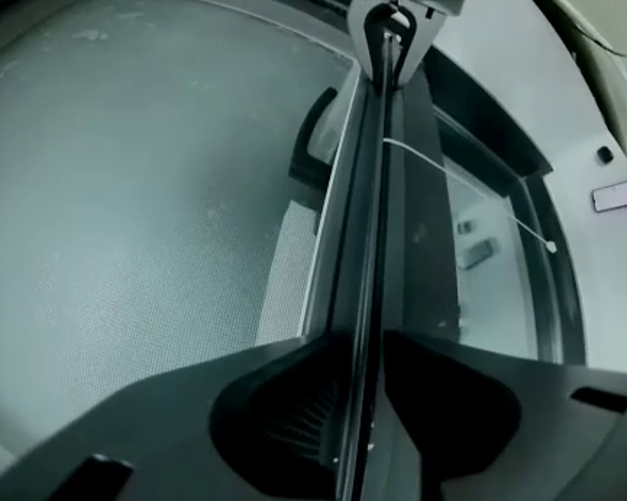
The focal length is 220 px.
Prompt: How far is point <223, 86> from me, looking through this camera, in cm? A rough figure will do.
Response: 23 centimetres.

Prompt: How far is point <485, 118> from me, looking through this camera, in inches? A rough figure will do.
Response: 16 inches.

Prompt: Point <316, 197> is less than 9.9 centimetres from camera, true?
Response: No.

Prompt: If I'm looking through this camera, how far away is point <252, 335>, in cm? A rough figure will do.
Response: 17 centimetres.

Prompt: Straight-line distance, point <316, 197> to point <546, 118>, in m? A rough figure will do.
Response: 0.78 metres.

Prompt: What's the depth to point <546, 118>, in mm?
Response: 356 millimetres.

